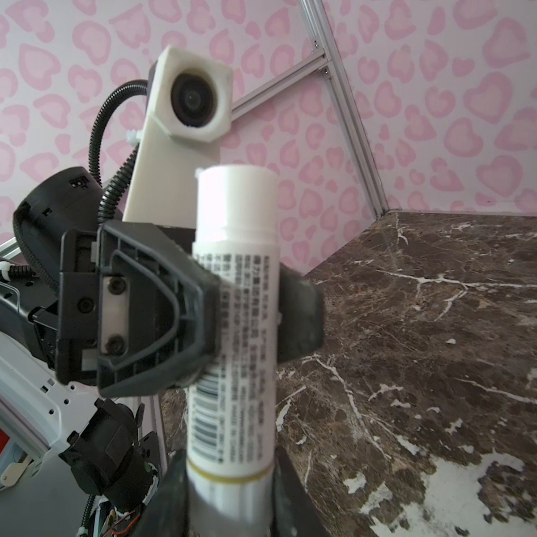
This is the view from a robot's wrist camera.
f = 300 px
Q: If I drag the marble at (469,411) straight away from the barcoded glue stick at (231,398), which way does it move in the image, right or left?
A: Right.
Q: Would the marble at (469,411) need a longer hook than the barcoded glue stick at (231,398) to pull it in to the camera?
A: Yes.
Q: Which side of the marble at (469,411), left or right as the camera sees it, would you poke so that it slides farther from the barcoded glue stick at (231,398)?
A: Left.
